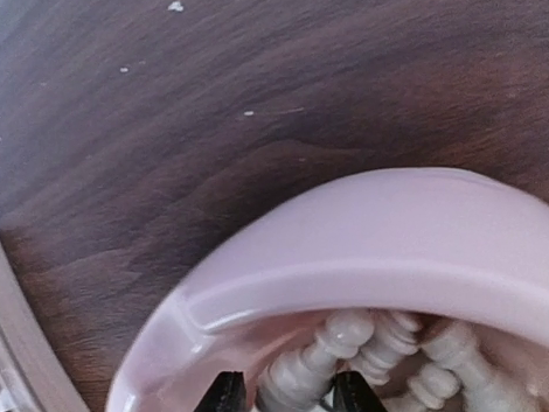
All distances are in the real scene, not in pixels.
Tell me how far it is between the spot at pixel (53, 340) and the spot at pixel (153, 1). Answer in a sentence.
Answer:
Going straight from the spot at pixel (53, 340) to the spot at pixel (153, 1) covers 163 mm.
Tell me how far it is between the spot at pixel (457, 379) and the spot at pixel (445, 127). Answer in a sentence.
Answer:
Going straight from the spot at pixel (457, 379) to the spot at pixel (445, 127) covers 64 mm.
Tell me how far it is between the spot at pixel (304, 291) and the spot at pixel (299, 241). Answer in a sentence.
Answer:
Going straight from the spot at pixel (304, 291) to the spot at pixel (299, 241) covers 9 mm.
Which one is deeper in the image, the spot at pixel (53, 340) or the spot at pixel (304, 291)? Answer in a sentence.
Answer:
When the spot at pixel (304, 291) and the spot at pixel (53, 340) are compared by camera distance, the farther is the spot at pixel (53, 340).
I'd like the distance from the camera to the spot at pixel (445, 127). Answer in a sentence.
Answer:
The photo places the spot at pixel (445, 127) at a depth of 98 mm.
